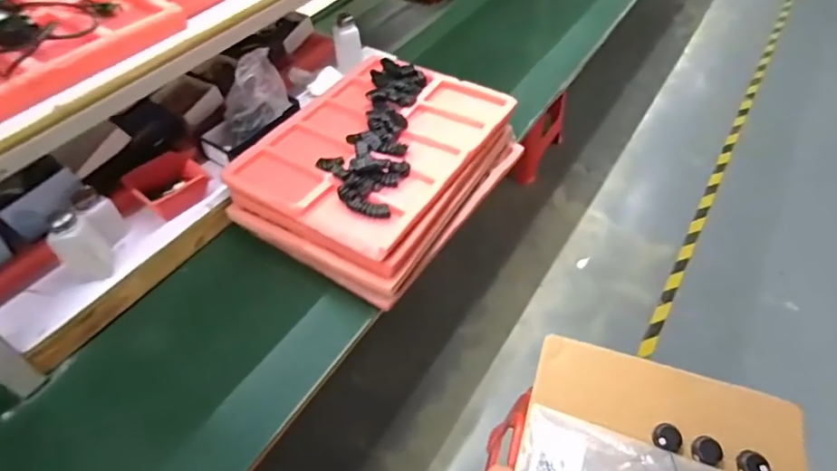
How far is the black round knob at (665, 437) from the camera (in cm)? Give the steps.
Endpoints: (651, 438), (682, 438)
True span ≈ 3.4 cm
Span in pixels = 682 − 651 = 31 px
Focal length ≈ 500 px
Depth = focal length × true span / span in pixels = 500 × 3.4 / 31 = 54.8 cm
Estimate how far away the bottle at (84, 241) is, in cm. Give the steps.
Endpoints: (53, 218), (111, 276)
True span ≈ 13.0 cm
Span in pixels = √((111 − 53)² + (276 − 218)²) = 82 px
Depth = focal length × true span / span in pixels = 500 × 13.0 / 82 = 79.3 cm
